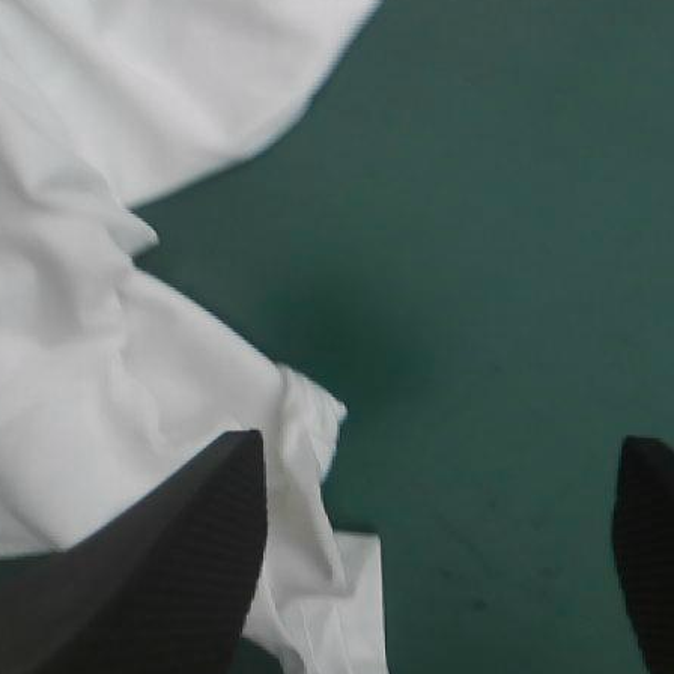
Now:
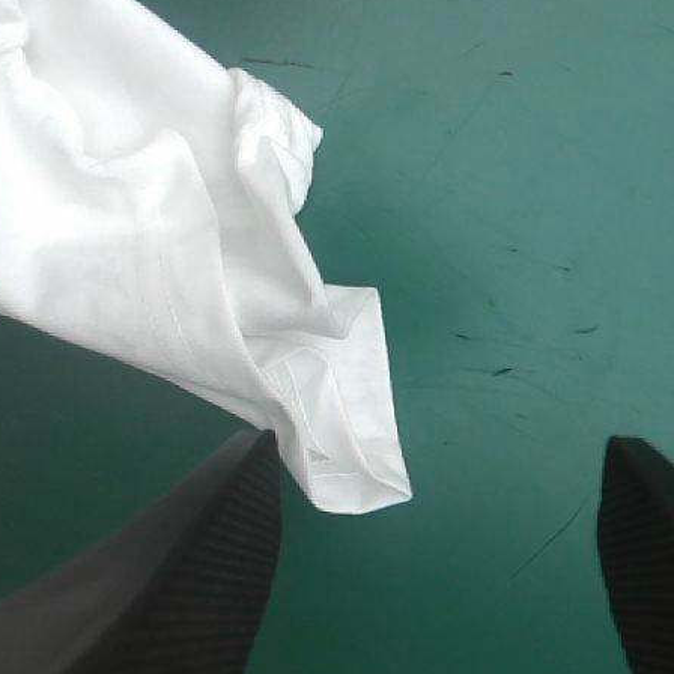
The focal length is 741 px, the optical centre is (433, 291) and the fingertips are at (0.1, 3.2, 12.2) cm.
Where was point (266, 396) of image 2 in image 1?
[284, 641]
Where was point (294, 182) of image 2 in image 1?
[323, 461]
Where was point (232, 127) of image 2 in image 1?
[279, 420]
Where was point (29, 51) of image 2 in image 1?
[125, 353]
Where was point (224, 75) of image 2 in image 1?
[277, 375]
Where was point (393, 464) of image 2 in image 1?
out of view
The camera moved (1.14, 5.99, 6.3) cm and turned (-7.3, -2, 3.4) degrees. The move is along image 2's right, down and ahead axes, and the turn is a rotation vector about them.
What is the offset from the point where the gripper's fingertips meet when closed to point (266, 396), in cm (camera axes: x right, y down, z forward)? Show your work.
In image 1: (284, 641)
Lens distortion: small
Without the rotation = (284, 641) rotated by (7.3, 2, -3.4) degrees = (335, 537)
Shift in y = 537 − 396 = 141 px
Pixels from centre = 537 − 291 = 246 px
Depth = (focal length × move down − pixels from centre × move ahead) ÷ shift = (741 × 5.99 − 246 × 6.3) ÷ 141 = (4438.59 − 1549.8) ÷ 141 = 2888.79 ÷ 141 = 20.5 cm
Right of the camera = (x − centre x) × depth ÷ focal length = (266 − 433) × 20.5 ÷ 741 = -4.6 cm
Down from the camera = (y − centre y) × depth ÷ focal length = (396 − 291) × 20.5 ÷ 741 = 2.9 cm
From the fingertips = (right, down, depth) − fingertips = (-4.6, 2.9, 20.5) − (0.1, 3.2, 12.2) = (-4.7, -0.3, 8.3) cm
Between the fingers? no
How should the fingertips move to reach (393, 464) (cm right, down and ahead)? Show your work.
In image 1: out of view, so can't triangulate
Depth by eye ≈ 25.3 cm
Right of the camera = (x − centre x) × depth ÷ focal length = (393 − 433) × 25.3 ÷ 741 = -1.4 cm
Down from the camera = (y − centre y) × depth ÷ focal length = (464 − 291) × 25.3 ÷ 741 = 5.9 cm
From the fingertips = (right, down, depth) − fingertips = (-1.4, 5.9, 25.3) − (0.1, 3.2, 12.2) = (-1.5, 2.7, 13.1) cm
Between the fingers? no
